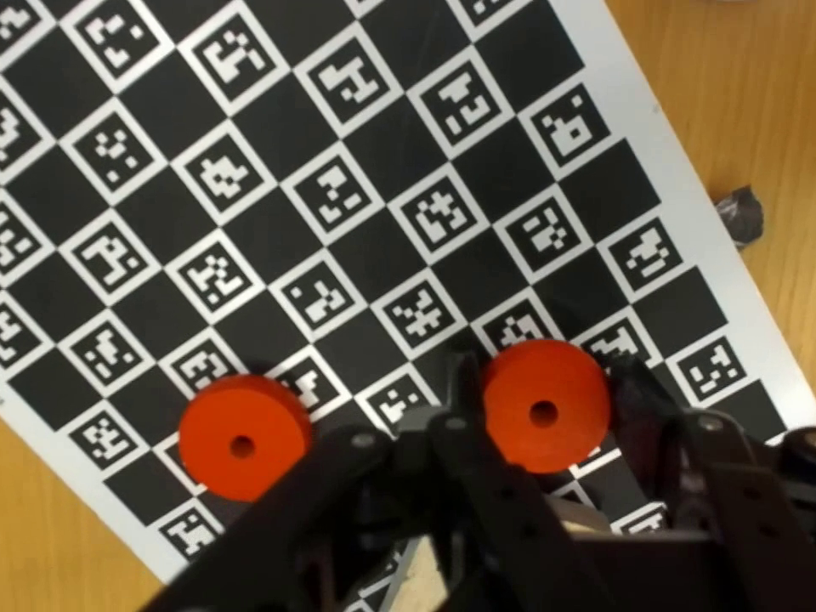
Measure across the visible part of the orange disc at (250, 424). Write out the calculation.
Actual size ≈ 3.7 cm
Opposite edges: (196, 479), (287, 388)
Apparent size = √((287 - 196)² + (479 - 388)²) = 129 px
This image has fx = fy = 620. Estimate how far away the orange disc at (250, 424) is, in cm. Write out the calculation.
Distance = focal length × actual size / apparent size = 620 × 3.7 / 129 = 17.8 cm
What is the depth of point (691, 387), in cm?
18.0
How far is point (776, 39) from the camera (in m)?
0.17
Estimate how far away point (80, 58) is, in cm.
15.2
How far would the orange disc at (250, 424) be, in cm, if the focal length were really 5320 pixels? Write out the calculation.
Distance = focal length × actual size / apparent size = 5320 × 3.7 / 129 = 152.6 cm
